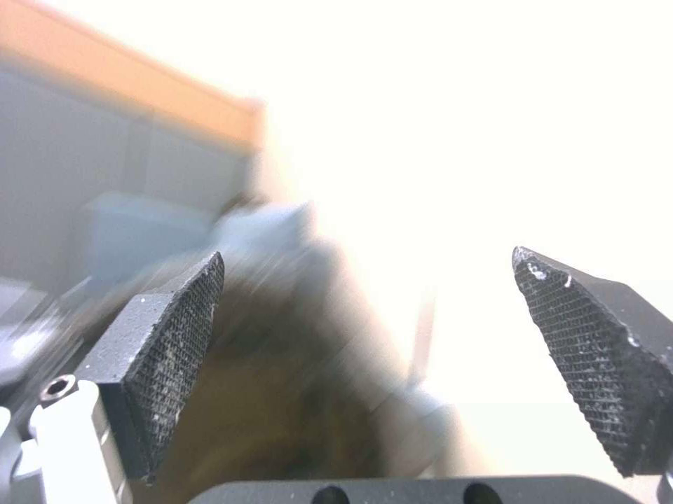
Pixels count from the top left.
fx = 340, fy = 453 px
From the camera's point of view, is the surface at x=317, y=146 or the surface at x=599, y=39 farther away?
the surface at x=317, y=146
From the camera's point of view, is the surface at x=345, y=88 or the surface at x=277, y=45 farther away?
the surface at x=277, y=45
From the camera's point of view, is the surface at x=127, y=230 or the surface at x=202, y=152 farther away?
the surface at x=202, y=152
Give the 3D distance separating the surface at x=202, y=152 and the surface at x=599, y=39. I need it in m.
1.74 metres
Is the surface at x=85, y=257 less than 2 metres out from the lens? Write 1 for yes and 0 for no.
1
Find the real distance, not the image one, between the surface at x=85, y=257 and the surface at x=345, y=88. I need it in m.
1.25 metres
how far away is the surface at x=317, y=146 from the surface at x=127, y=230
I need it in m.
0.92 metres
